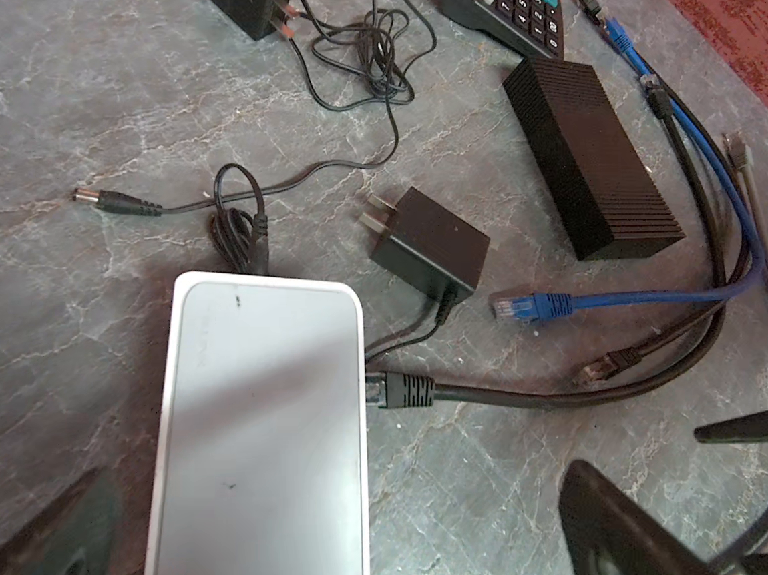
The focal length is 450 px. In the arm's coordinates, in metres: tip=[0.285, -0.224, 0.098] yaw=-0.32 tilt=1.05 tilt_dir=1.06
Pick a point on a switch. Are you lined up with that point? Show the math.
Switch: pixel (257, 459)
Spot straight below the gripper: (272, 506)
Offset right in the image ~ -0.006 m
Offset up in the image ~ 0.013 m
Image right, in the arm's axes = (cos(yaw), sin(yaw)) = (cos(-0.32), sin(-0.32)) = (0.949, -0.315)
Image up, in the arm's axes = (-sin(yaw), cos(yaw)) = (0.315, 0.949)
Move = offset right * image right + offset up * image up = -0.006 * (0.949, -0.315) + 0.013 * (0.315, 0.949) = (-0.002, 0.014) m
Target = tip + move = (0.285, -0.224) + (-0.002, 0.014) = (0.283, -0.210) m
Length of the move = sqrt((-0.002)**2 + 0.014**2) = 0.014 m
Lined up (within 0.02 m)? 0.014 < 0.02, so yes
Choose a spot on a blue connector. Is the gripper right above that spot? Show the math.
Blue connector: pixel (534, 307)
Spot straight below the gripper: (272, 506)
Offset right in the image ~ 0.140 m
Offset up in the image ~ 0.087 m
Image right, in the arm's axes = (cos(yaw), sin(yaw)) = (cos(-0.32), sin(-0.32)) = (0.949, -0.315)
Image up, in the arm's axes = (-sin(yaw), cos(yaw)) = (0.315, 0.949)
Move = offset right * image right + offset up * image up = 0.140 * (0.949, -0.315) + 0.087 * (0.315, 0.949) = (0.160, 0.038) m
Target = tip + move = (0.285, -0.224) + (0.160, 0.038) = (0.445, -0.186) m
Length of the move = sqrt(0.160**2 + 0.038**2) = 0.164 m
Lined up (within 0.02 m)? 0.164 >= 0.02, so no
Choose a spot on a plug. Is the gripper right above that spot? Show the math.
Plug: pixel (402, 391)
Spot straight below the gripper: (272, 506)
Offset right in the image ~ 0.050 m
Offset up in the image ~ 0.038 m
Image right, in the arm's axes = (cos(yaw), sin(yaw)) = (cos(-0.32), sin(-0.32)) = (0.949, -0.315)
Image up, in the arm's axes = (-sin(yaw), cos(yaw)) = (0.315, 0.949)
Move = offset right * image right + offset up * image up = 0.050 * (0.949, -0.315) + 0.038 * (0.315, 0.949) = (0.059, 0.020) m
Target = tip + move = (0.285, -0.224) + (0.059, 0.020) = (0.344, -0.204) m
Length of the move = sqrt(0.059**2 + 0.020**2) = 0.062 m
Lined up (within 0.02 m)? 0.062 >= 0.02, so no
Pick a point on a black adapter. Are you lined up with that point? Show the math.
Black adapter: pixel (431, 244)
Spot straight below the gripper: (272, 506)
Offset right in the image ~ 0.071 m
Offset up in the image ~ 0.104 m
Image right, in the arm's axes = (cos(yaw), sin(yaw)) = (cos(-0.32), sin(-0.32)) = (0.949, -0.315)
Image up, in the arm's axes = (-sin(yaw), cos(yaw)) = (0.315, 0.949)
Move = offset right * image right + offset up * image up = 0.071 * (0.949, -0.315) + 0.104 * (0.315, 0.949) = (0.100, 0.076) m
Target = tip + move = (0.285, -0.224) + (0.100, 0.076) = (0.385, -0.148) m
Length of the move = sqrt(0.100**2 + 0.076**2) = 0.126 m
Lined up (within 0.02 m)? 0.126 >= 0.02, so no
